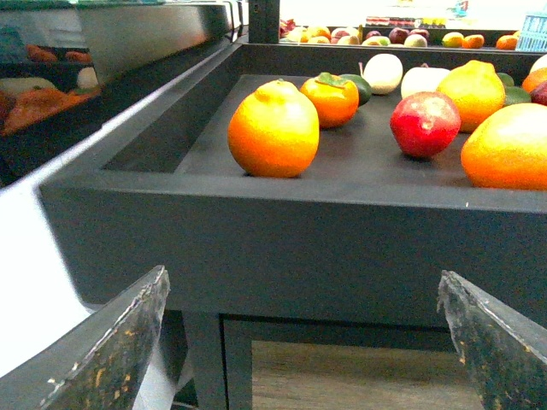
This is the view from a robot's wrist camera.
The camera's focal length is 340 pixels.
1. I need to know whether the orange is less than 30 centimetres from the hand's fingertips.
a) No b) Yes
b) Yes
